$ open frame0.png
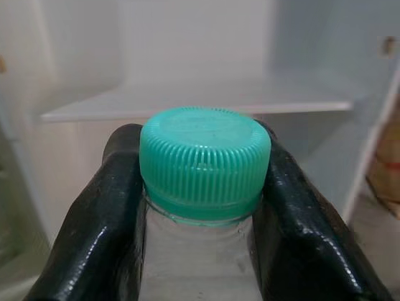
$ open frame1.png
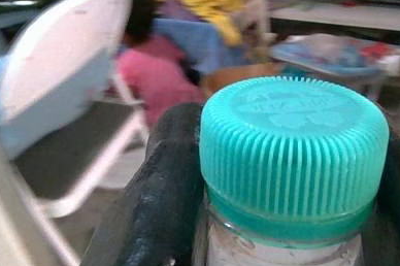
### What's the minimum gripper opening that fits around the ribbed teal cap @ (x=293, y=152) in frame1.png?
3.0 cm

